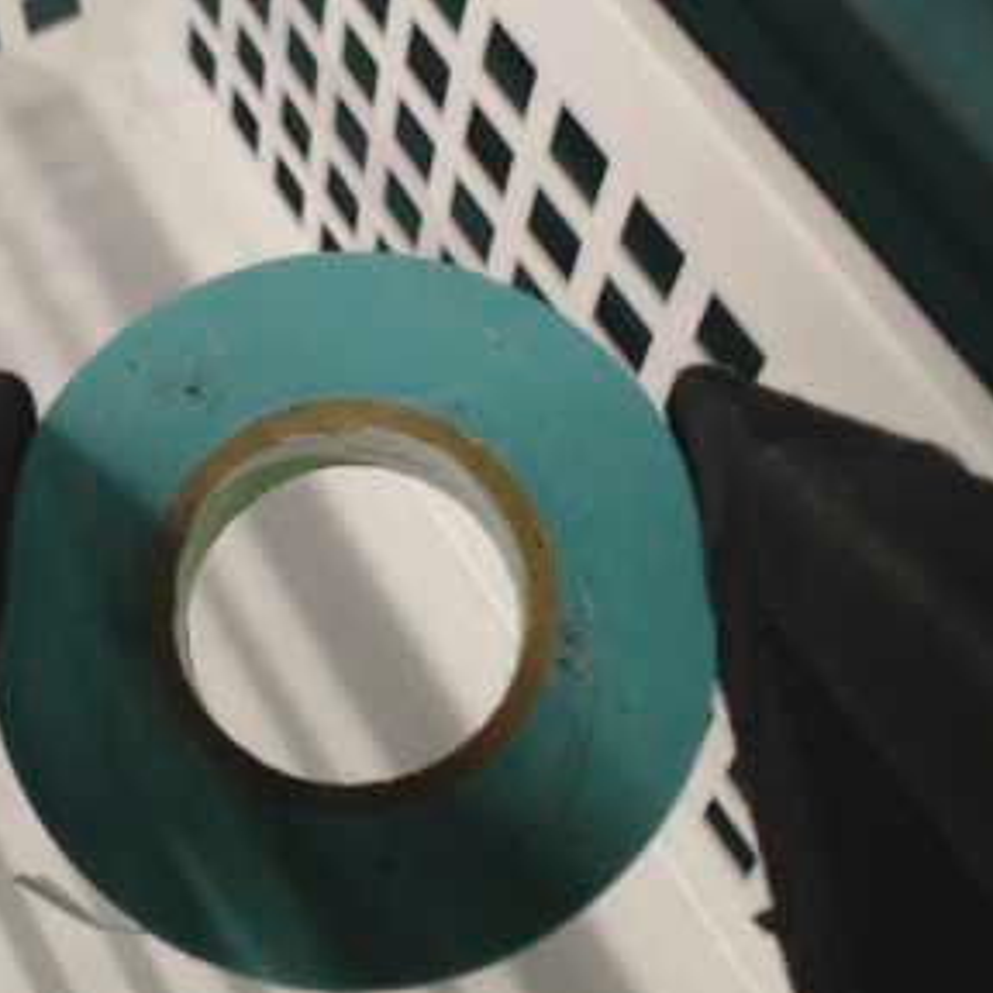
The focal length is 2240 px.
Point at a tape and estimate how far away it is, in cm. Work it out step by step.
Location: (353, 894)
Opposite edges: (355, 253), (355, 991)
Size in the image = 991 - 253 = 738 px
Physical size ≈ 4.9 cm
Distance = focal length × physical size / size in the image = 2240 × 4.9 / 738 = 14.9 cm
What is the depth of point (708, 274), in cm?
25.3
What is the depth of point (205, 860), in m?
0.139
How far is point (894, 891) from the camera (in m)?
0.122
